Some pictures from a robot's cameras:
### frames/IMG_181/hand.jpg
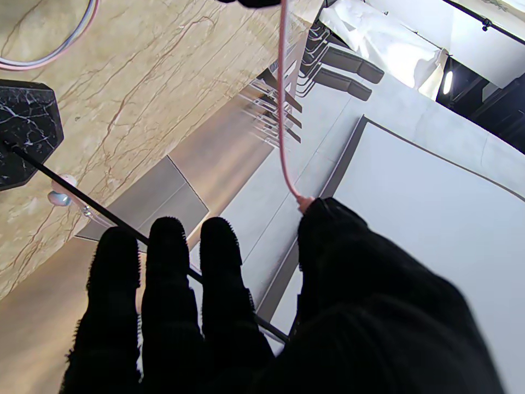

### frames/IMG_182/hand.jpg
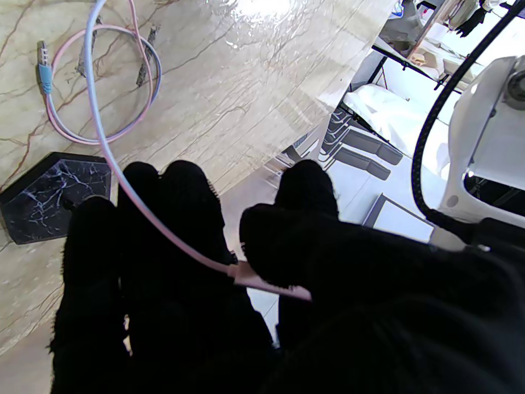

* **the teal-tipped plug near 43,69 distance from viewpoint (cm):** 17
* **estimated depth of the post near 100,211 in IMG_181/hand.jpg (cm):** 19
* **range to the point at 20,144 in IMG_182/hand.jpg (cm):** 19
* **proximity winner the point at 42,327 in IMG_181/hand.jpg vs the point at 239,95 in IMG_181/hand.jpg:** point at 42,327 in IMG_181/hand.jpg
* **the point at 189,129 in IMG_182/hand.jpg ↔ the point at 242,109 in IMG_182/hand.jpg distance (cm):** 12
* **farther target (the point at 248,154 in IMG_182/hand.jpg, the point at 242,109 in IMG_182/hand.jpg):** point at 248,154 in IMG_182/hand.jpg
